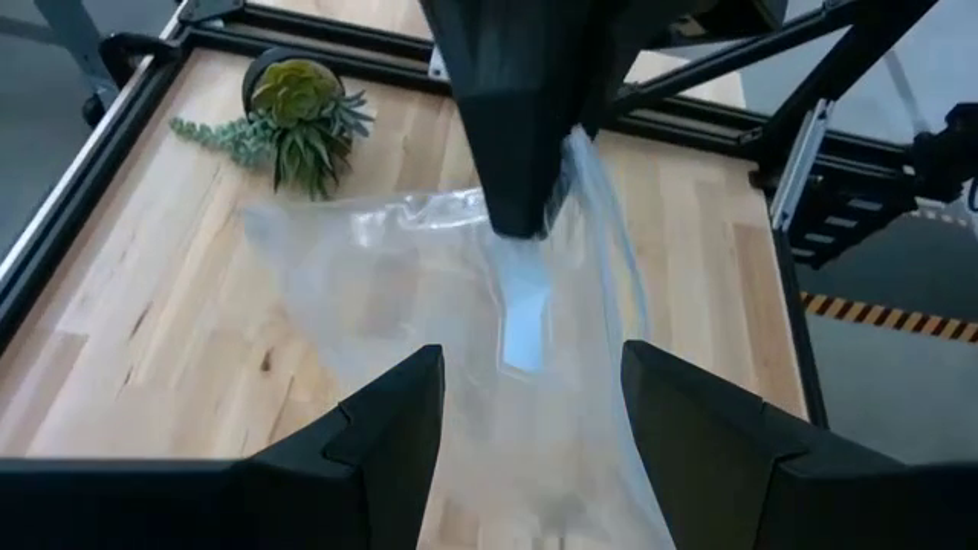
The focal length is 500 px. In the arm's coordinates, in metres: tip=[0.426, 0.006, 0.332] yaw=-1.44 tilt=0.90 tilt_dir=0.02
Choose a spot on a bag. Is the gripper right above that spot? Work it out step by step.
Bag: pixel (459, 306)
Where the gripper would land: (449, 516)
Offset right in the image ≈ 0.000 m
Offset up in the image ≈ 0.187 m
Image right, in the arm's axes = (cos(yaw), sin(yaw)) = (cos(-1.44), sin(-1.44)) = (0.130, -0.991)
Image up, in the arm's axes = (-sin(yaw), cos(yaw)) = (0.991, 0.130)
Move = offset right × image right + offset up × image up = 0.000 × (0.130, -0.991) + 0.187 × (0.991, 0.130) = (0.185, 0.024) m
Target = tip + move = (0.426, 0.006) + (0.185, 0.024) = (0.611, 0.030) m
Distance to move = √(0.185² + 0.024²) = 0.187 m
Lined up (within 0.02 m)? 0.187 ≥ 0.02, so no
